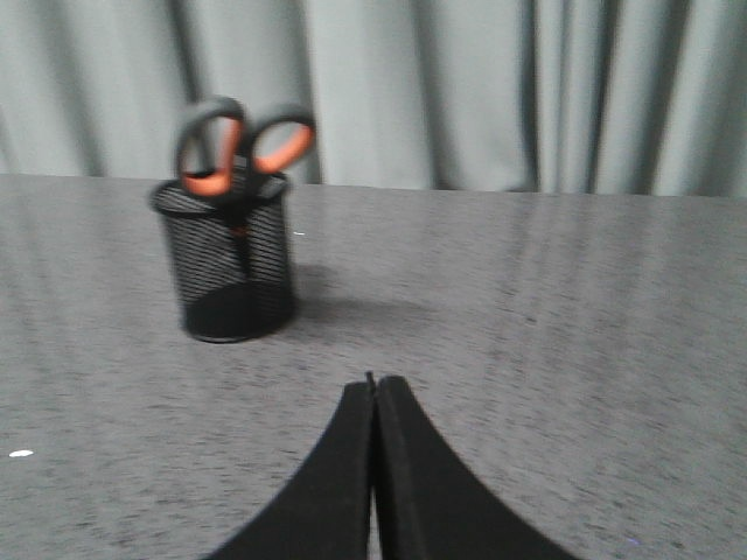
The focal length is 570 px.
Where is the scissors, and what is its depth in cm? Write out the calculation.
Location: (239, 174)
Endpoints: (178, 144), (296, 159)
Span in pixels = sqrt((296 - 178)^2 + (159 - 144)^2) = 119 px
True span: about 6.6 cm
Distance = focal length * true span / span in pixels = 570 * 6.6 / 119 = 31.6 cm
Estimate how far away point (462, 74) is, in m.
0.617
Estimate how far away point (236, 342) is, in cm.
37.9
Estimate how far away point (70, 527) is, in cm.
25.7
